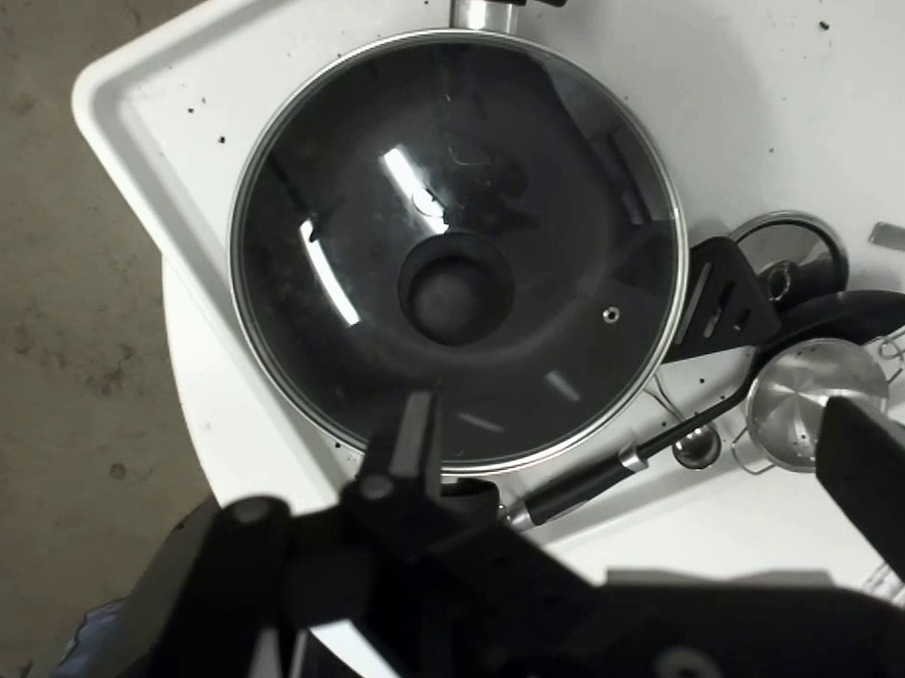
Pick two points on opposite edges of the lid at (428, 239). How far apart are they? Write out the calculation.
Physical span ~ 26.3 cm
Opposite edges: (242, 186), (678, 311)
Span in the image = sqrt((678 - 242)**2 + (311 - 186)**2) = 454 px
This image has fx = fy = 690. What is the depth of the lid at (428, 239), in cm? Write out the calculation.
Depth = focal length * physical span / span in the image = 690 * 26.3 / 454 = 40.0 cm
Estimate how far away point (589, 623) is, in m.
0.080
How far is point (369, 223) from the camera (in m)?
0.446
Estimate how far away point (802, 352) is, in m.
0.417
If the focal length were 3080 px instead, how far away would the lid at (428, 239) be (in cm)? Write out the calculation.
Depth = focal length * physical span / span in the image = 3080 * 26.3 / 454 = 178.4 cm
